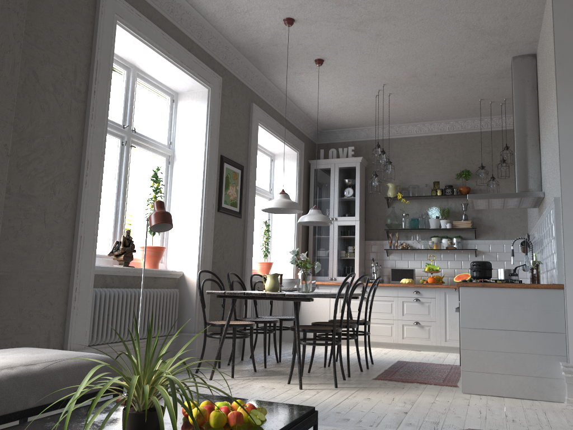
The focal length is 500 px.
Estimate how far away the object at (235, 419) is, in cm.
172.9
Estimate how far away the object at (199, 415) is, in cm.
173.0
